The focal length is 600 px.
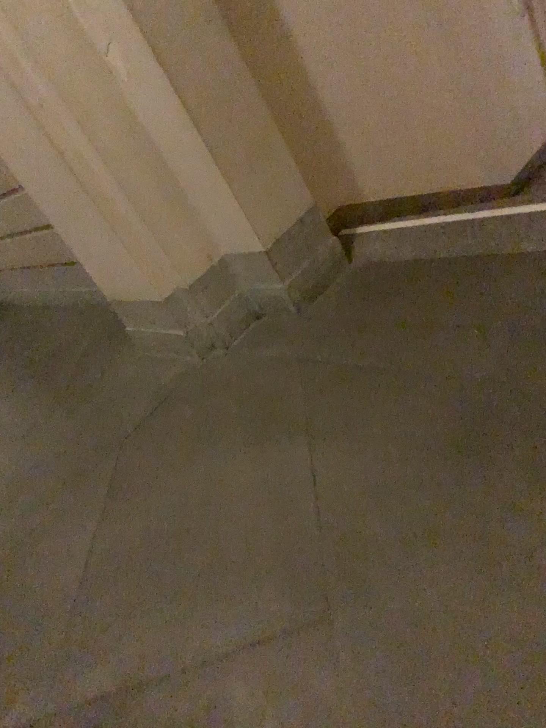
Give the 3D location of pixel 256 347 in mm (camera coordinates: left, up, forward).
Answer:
(67, 41, 2613)

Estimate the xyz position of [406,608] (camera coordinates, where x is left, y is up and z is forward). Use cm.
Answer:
(-29, -54, 129)

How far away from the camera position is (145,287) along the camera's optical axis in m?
2.67

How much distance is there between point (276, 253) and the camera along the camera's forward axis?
2564mm

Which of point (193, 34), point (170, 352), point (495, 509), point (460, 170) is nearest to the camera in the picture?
point (495, 509)

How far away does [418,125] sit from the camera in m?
3.60

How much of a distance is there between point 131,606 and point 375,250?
1824 millimetres

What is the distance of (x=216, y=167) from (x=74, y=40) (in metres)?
0.67

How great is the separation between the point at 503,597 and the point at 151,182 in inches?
78.6

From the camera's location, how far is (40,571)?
2074 mm

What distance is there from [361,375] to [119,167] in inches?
49.8

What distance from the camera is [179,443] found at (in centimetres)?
230

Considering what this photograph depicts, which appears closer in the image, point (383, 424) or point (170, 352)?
point (383, 424)

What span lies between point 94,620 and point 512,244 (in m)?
1.95

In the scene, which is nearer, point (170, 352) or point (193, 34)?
point (193, 34)

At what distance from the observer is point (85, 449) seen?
266 centimetres

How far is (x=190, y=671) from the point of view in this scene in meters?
1.44

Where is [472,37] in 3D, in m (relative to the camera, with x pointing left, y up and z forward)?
(-1.29, 2.04, 3.86)

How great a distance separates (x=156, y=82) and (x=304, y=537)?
1690mm

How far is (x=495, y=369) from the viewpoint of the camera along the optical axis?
176 cm

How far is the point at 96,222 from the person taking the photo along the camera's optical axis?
8.37 feet

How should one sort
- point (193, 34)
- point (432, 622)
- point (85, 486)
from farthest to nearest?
point (85, 486) > point (193, 34) > point (432, 622)

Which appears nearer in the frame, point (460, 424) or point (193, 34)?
point (460, 424)
